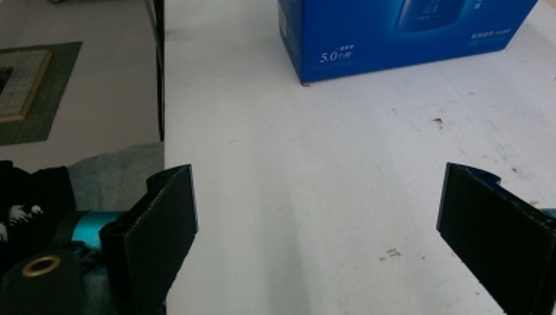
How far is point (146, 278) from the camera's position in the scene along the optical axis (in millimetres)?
70

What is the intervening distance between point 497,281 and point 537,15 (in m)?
0.491

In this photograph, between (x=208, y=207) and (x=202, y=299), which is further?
(x=208, y=207)

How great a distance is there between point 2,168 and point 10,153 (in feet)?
3.069

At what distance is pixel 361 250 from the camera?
0.232m

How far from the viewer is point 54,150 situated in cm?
112.1

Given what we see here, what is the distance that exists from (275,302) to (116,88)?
4.348 feet

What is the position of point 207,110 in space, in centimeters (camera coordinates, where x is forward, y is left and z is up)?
(32.0, 7.1, 4.7)

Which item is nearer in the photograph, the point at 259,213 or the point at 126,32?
the point at 259,213

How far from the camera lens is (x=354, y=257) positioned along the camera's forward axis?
22.9cm

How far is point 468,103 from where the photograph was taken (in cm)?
31.5

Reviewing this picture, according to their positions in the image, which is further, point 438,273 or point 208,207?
point 208,207

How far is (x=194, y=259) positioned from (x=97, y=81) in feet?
4.432

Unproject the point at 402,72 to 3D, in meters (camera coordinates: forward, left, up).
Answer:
(0.345, -0.138, 0.094)

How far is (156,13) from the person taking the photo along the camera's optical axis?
1.229 feet

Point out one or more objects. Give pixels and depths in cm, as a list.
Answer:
- box [412,25]: 30.5 cm

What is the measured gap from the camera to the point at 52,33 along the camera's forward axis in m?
1.539

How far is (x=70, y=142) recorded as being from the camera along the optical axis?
1.141m
